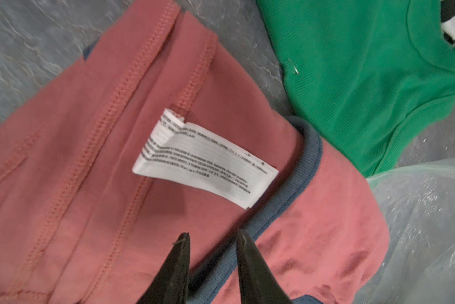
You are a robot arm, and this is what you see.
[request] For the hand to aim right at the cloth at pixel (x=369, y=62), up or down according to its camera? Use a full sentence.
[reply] In this camera frame, the fingers aim at the cloth at pixel (x=369, y=62) once they move up.
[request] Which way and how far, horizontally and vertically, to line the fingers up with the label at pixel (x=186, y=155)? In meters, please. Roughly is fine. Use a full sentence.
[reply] The end effector points straight at the label at pixel (x=186, y=155) after shifting 0.01 m left and 0.04 m up.
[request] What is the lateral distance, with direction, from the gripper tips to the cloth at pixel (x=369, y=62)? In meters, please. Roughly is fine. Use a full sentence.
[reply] With respect to the gripper tips, the lateral displacement of the cloth at pixel (x=369, y=62) is 0.13 m right.
